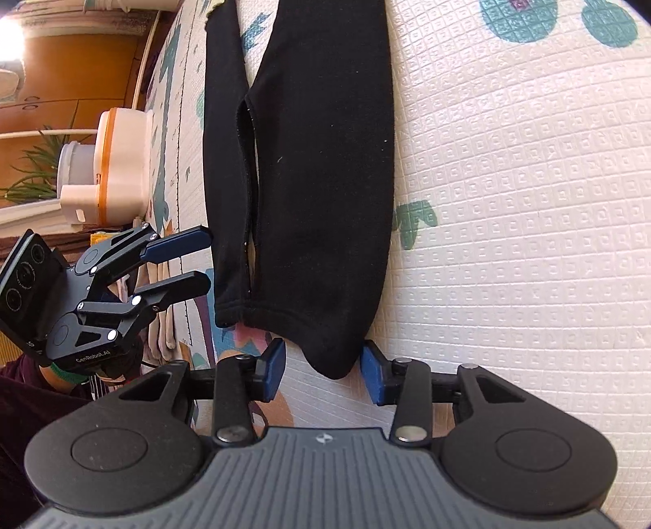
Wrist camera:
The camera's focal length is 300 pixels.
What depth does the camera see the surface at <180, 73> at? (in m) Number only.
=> 0.505
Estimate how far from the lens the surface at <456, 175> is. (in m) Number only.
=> 0.118
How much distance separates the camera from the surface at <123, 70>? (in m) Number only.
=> 1.187
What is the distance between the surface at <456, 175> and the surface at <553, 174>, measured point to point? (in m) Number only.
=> 0.044
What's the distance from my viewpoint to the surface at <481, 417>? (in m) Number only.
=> 0.055
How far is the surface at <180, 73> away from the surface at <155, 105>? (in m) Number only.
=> 0.367
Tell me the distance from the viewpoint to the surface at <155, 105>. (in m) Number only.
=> 0.768
